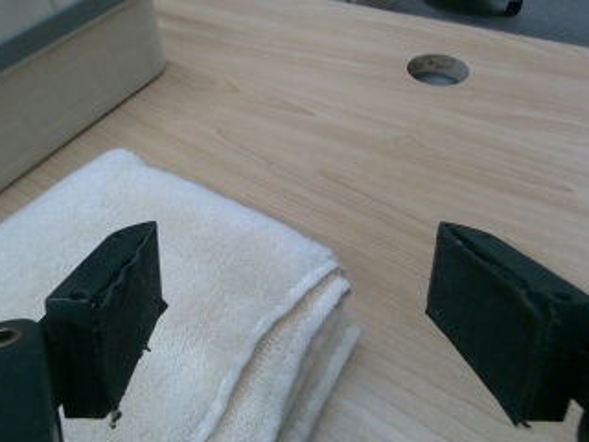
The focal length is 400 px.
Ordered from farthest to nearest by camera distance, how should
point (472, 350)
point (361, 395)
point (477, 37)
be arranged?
1. point (477, 37)
2. point (361, 395)
3. point (472, 350)

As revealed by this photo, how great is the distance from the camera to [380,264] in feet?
0.733

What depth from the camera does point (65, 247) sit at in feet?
0.552

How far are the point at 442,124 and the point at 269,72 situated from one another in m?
0.151

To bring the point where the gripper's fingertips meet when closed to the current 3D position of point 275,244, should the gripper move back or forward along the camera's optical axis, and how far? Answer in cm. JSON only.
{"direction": "forward", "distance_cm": 5.2}

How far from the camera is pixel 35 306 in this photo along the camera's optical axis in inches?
6.08

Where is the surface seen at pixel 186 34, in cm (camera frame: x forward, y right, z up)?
(40.1, -11.1, 19.2)

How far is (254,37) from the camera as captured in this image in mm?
390

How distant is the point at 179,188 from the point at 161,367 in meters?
0.080

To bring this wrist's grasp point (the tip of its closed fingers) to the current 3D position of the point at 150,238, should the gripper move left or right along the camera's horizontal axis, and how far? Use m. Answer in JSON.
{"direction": "left", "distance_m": 0.031}

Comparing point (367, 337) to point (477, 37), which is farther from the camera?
point (477, 37)

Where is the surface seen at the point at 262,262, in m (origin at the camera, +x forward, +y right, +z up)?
(0.162, -0.013, -0.017)

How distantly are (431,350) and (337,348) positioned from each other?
51 mm

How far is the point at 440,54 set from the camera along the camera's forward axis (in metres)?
0.359

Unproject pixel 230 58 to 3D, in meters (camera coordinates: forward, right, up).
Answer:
(0.368, -0.060, 0.152)

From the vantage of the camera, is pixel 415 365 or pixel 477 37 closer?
pixel 415 365

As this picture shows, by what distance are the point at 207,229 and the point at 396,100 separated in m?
0.211

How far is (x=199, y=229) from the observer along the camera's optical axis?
0.565 ft

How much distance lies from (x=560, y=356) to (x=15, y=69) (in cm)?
29.5

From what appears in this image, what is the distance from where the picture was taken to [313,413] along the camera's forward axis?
0.520 ft

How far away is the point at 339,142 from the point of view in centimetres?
28.8

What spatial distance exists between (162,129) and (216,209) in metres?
0.157

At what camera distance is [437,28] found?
0.389 m

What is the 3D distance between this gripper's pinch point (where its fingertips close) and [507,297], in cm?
5.5

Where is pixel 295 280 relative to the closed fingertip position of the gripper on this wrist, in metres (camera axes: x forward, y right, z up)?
(0.043, 0.001, -0.017)

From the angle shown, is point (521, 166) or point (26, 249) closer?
point (26, 249)

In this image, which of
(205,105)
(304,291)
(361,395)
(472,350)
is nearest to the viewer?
(472,350)
